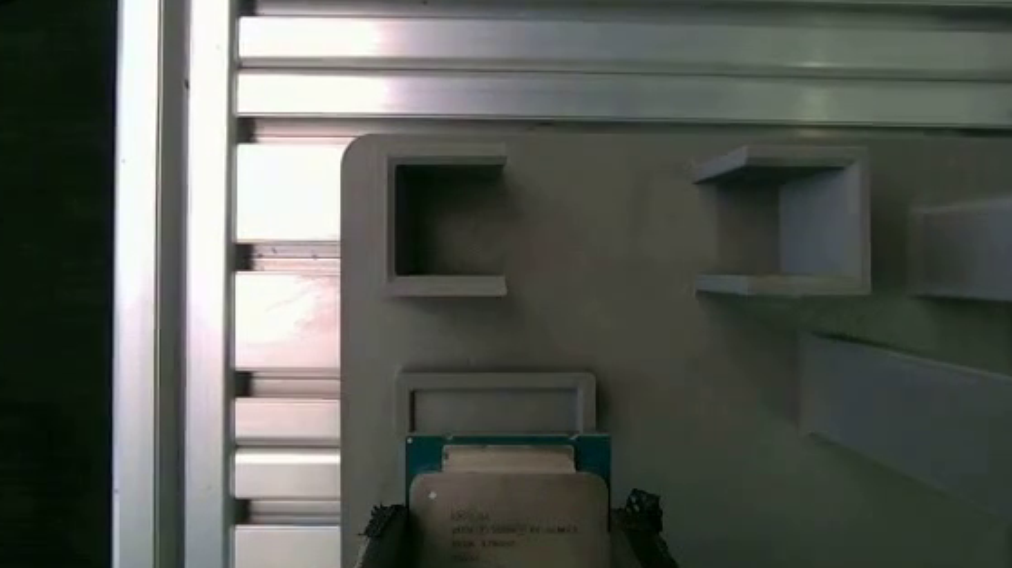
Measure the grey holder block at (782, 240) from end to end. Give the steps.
True size ≈ 3.8 cm
Edges: (782, 147), (782, 295)
Size in pixels = 295 − 147 = 148 px
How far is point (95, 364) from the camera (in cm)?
104.6
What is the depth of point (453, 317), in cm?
21.9
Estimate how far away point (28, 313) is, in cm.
104.7
